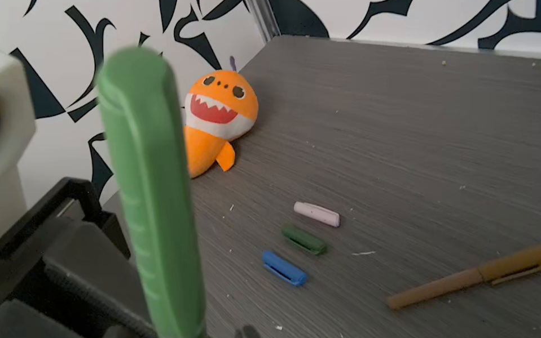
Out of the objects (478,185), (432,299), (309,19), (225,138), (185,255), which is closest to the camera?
(185,255)

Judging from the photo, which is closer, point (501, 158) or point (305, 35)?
point (501, 158)

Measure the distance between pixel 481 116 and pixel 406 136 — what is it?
0.082 meters

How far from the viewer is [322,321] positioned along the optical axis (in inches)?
16.38

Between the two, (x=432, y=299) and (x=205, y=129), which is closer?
(x=432, y=299)

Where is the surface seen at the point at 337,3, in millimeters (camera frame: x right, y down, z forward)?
(118, -295, 734)

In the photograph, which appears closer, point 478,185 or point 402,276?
point 402,276

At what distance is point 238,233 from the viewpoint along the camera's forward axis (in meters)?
0.523

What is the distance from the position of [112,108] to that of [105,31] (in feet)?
2.283

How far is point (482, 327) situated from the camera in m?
0.377

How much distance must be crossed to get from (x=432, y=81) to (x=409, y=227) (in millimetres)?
234

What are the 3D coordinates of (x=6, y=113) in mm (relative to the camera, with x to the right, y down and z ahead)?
(-66, -13, 82)

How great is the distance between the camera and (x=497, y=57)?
579 millimetres

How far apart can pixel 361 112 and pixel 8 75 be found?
0.556 meters

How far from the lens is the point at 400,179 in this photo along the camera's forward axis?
0.498 meters

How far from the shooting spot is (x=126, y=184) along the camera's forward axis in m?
0.057

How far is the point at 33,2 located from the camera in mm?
541

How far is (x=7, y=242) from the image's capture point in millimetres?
122

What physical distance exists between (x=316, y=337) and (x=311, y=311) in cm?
2.5

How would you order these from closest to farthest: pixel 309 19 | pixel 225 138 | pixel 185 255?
1. pixel 185 255
2. pixel 225 138
3. pixel 309 19

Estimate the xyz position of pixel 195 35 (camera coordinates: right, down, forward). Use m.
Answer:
(-0.164, -0.269, 0.778)

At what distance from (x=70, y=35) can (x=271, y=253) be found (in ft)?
1.601

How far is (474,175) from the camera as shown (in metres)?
0.473
